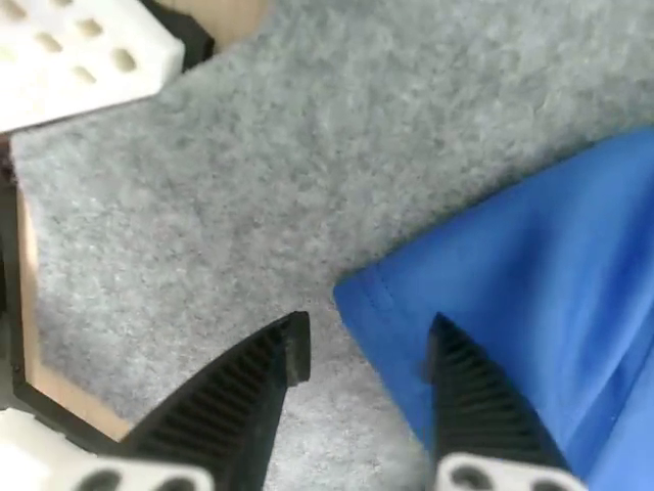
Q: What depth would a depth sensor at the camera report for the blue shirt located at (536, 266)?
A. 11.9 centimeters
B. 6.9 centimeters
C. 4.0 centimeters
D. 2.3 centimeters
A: A
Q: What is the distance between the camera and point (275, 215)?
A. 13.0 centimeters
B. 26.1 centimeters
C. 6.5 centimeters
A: A
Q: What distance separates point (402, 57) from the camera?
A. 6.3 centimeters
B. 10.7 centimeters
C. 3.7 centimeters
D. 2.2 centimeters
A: B
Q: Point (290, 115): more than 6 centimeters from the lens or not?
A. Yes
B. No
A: A
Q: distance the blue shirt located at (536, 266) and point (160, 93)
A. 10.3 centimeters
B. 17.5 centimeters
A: A
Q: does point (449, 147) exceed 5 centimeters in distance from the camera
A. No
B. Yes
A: B
